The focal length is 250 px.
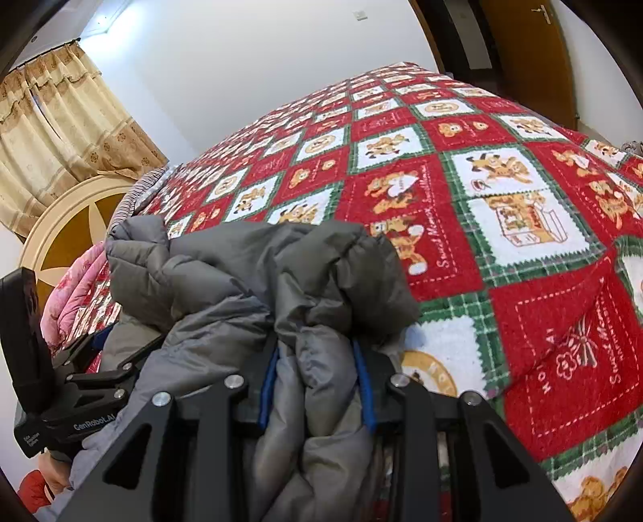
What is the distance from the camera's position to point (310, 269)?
4.07 inches

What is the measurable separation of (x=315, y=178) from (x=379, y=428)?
0.263 metres

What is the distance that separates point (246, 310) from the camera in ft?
0.366

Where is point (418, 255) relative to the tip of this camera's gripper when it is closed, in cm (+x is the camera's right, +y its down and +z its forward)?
(6.4, -4.9, 1.8)

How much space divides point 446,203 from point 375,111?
1.001 feet

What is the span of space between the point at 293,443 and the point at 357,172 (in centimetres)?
24.2

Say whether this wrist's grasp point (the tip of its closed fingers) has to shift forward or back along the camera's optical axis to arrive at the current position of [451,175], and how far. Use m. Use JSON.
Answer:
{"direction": "forward", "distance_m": 0.044}

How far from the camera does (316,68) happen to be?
1.470m

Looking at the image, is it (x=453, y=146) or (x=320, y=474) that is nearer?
(x=320, y=474)

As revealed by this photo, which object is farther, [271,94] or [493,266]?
[271,94]

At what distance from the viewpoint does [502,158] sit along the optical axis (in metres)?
0.157

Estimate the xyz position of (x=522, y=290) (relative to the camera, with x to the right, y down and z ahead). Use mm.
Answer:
(111, 9, 97)

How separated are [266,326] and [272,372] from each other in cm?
2.8

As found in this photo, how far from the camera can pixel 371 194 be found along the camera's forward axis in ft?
0.673

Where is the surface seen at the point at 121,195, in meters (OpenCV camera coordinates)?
(-1.384, -0.562, 1.296)

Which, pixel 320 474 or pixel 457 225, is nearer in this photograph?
pixel 320 474

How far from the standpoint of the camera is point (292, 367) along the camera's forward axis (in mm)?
89

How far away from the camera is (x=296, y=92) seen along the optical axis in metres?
1.646

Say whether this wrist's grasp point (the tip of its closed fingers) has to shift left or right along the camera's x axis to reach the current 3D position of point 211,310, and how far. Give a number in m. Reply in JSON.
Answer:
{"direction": "left", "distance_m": 0.051}

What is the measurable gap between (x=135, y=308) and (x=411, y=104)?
0.455 metres

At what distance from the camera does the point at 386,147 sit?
249 mm

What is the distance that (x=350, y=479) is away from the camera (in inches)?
2.38

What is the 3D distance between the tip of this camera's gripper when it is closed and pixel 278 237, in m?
0.060

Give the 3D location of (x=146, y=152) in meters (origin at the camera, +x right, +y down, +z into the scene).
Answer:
(-1.380, -0.997, 1.493)

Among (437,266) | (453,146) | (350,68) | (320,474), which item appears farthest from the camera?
(350,68)

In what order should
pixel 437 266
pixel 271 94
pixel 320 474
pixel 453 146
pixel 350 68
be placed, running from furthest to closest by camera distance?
pixel 271 94, pixel 350 68, pixel 453 146, pixel 437 266, pixel 320 474

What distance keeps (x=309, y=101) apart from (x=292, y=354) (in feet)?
3.200
